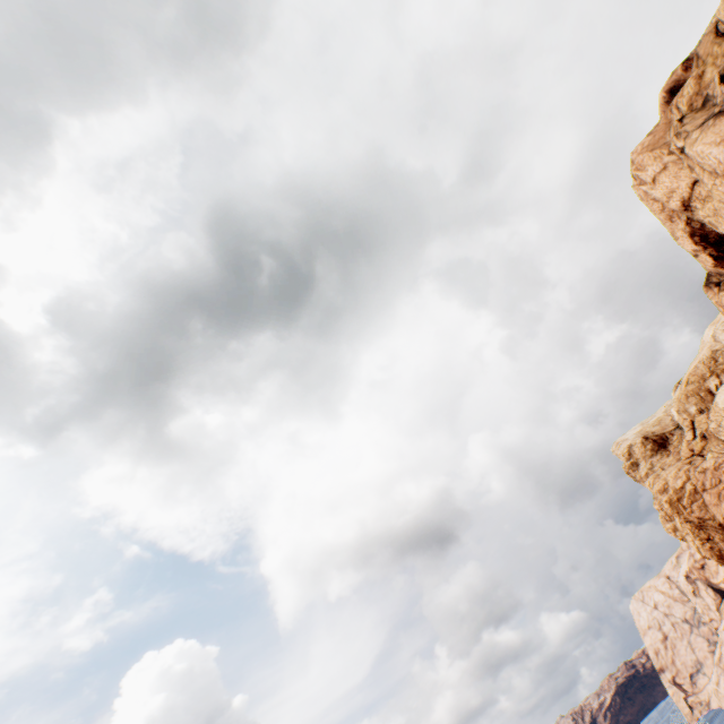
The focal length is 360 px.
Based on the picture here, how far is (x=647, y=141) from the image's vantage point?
1677 cm

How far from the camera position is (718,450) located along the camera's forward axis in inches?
1901

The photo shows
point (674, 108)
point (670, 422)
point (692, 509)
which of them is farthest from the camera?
point (670, 422)

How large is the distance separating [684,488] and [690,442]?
8127 millimetres

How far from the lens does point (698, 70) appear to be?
14914mm

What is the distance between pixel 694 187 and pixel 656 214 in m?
2.75

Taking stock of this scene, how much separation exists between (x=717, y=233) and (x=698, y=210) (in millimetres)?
1968

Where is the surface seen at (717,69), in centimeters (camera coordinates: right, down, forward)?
(1391, -1144, 1416)

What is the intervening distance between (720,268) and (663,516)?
194 ft

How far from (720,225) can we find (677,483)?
53.3m

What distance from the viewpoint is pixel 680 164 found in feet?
46.2

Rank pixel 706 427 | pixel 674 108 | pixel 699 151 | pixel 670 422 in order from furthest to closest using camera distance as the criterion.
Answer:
pixel 670 422, pixel 706 427, pixel 674 108, pixel 699 151

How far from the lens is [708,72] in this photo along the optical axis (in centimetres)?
1445

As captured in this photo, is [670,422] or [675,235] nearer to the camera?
[675,235]

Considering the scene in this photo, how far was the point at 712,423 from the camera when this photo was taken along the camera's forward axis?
5044cm

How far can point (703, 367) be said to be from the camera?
53.7 metres

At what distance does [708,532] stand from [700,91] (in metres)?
58.7

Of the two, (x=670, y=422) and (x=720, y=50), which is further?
(x=670, y=422)

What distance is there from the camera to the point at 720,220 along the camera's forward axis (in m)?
14.0

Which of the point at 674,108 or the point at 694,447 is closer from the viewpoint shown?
the point at 674,108

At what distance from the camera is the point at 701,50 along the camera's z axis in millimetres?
15156

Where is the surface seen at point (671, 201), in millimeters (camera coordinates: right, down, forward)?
(13107, -6781, 15336)

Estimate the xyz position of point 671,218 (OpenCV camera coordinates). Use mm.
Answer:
(14116, -6529, 16516)
